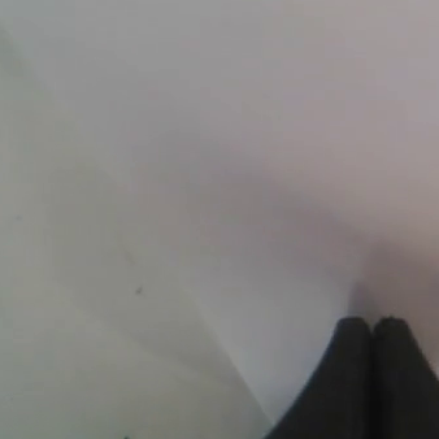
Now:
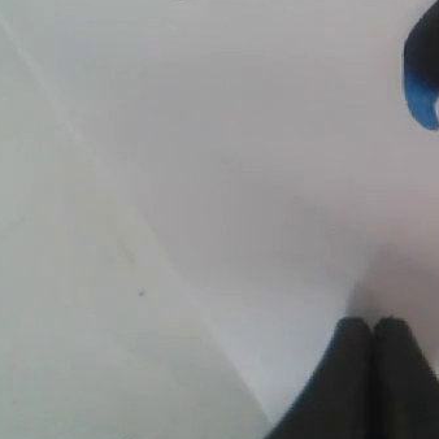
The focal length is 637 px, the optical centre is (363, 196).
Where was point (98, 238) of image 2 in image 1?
[94, 234]
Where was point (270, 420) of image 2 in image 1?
[269, 417]
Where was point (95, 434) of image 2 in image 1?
[91, 432]
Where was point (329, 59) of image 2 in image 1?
[328, 53]
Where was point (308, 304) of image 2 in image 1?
[307, 301]
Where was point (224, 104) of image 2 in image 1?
[221, 99]
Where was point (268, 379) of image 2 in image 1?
[266, 377]
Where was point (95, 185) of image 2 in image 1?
[91, 180]
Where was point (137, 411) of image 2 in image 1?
[133, 408]
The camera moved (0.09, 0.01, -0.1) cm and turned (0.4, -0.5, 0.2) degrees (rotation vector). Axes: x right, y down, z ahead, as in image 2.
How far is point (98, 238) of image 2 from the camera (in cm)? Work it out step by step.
In image 1: (94, 234)
Lens distortion: small
Corrected for the turn = (94, 234) rotated by (-0.4, 0.5, -0.2) degrees = (101, 239)
Parallax in x = 101 - 98 = 3 px, too small to triangulate
Estimated depth ~ 12.4 cm
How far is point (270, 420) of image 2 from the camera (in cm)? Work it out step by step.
In image 1: (269, 417)
Lens distortion: small
Corrected for the turn = (269, 417) rotated by (-0.4, 0.5, -0.2) degrees = (275, 422)
Parallax in x = 275 - 270 = 5 px, too small to triangulate
Estimated depth ~ 12.0 cm
